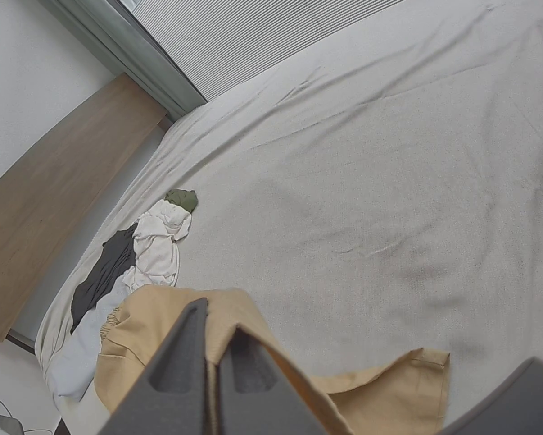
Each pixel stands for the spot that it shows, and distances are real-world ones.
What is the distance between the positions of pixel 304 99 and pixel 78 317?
0.827 metres

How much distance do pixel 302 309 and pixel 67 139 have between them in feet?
3.863

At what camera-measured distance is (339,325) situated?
251 millimetres

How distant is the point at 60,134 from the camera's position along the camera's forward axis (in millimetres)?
737

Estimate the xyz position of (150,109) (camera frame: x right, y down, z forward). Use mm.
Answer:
(-716, -650, 1185)

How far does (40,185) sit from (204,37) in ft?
3.700

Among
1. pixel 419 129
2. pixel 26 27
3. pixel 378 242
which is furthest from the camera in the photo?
pixel 26 27

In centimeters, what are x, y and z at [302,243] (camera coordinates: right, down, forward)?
(4.4, 3.7, 34.0)

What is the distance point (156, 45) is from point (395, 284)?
152.7cm

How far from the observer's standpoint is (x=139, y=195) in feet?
2.724

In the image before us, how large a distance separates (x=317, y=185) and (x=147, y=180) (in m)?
0.786

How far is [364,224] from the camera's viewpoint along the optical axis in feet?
1.003

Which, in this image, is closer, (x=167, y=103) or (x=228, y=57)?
(x=228, y=57)

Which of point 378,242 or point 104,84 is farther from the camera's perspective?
point 104,84

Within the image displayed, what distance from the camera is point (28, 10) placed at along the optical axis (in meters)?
0.517

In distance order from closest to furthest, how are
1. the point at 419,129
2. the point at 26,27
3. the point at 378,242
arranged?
the point at 378,242 → the point at 419,129 → the point at 26,27

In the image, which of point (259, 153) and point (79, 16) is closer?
point (259, 153)

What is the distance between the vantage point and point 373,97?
435 mm

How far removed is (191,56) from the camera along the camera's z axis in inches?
42.56

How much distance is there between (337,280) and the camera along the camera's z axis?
0.283 metres

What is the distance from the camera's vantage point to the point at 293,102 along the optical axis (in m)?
0.611

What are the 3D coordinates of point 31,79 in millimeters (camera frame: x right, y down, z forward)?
(-1169, -667, 627)

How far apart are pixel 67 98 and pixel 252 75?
3.433 feet
